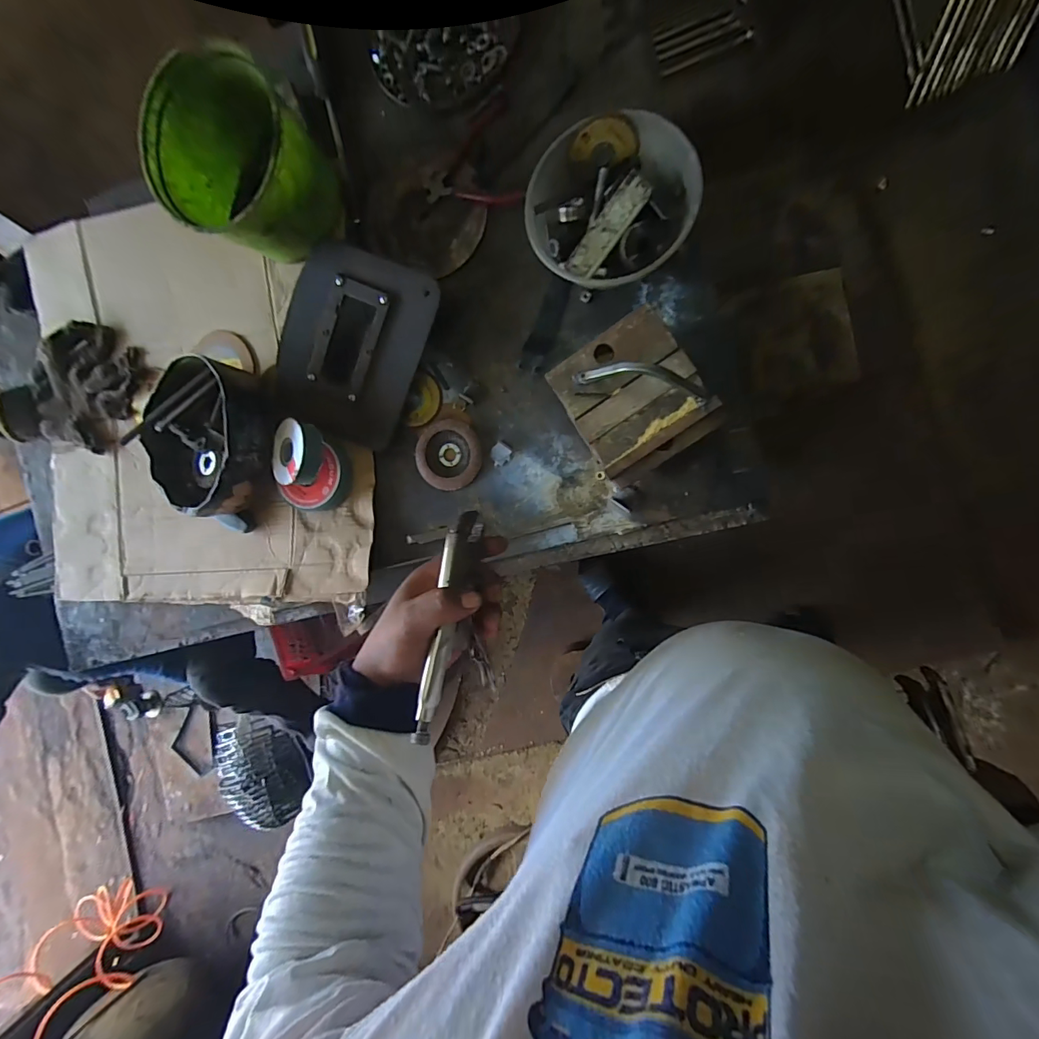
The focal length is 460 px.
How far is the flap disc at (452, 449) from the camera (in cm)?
57.7
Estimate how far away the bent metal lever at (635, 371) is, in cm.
45.9
